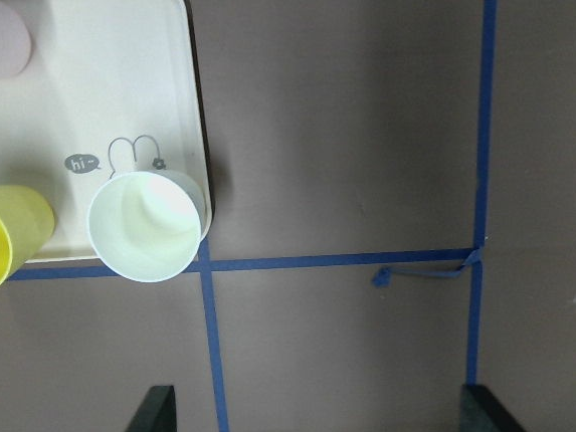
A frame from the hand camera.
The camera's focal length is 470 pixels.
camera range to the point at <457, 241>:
405 mm
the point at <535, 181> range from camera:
393 mm
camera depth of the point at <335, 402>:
442 mm
